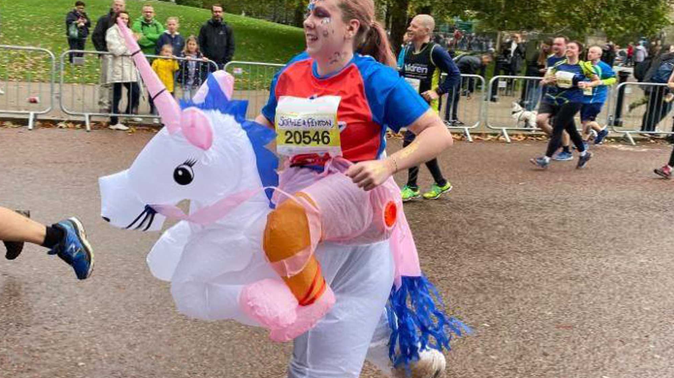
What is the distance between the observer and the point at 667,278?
5.69 metres

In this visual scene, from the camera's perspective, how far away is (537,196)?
8.42 metres

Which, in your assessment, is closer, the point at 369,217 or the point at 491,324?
the point at 369,217

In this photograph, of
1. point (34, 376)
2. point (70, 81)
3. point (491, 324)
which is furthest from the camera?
point (70, 81)

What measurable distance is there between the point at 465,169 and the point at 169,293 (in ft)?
19.4

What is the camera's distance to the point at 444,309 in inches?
186

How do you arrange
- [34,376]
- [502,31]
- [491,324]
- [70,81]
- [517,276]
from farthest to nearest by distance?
[502,31], [70,81], [517,276], [491,324], [34,376]

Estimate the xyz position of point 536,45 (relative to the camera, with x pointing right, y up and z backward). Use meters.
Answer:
(6.12, 4.40, -23.28)

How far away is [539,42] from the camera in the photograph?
2275 centimetres

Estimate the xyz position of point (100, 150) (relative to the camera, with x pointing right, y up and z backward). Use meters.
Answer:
(-2.87, 0.46, -9.21)

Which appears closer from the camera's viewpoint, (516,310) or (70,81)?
(516,310)

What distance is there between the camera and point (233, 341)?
13.3 ft

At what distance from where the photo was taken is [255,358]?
387 centimetres

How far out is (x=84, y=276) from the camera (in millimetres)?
3765

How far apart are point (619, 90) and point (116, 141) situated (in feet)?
28.4

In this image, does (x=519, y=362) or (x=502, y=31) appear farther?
(x=502, y=31)

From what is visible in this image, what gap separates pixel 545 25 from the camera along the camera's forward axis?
974 inches

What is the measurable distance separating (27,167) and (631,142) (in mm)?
10026

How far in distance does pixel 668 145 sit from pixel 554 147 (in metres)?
4.58

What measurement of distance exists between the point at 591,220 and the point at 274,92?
5276 millimetres

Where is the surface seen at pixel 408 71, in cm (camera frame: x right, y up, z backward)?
(75, 123, -792)

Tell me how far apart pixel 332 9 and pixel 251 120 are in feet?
1.63

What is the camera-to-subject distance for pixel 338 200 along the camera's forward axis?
2630mm
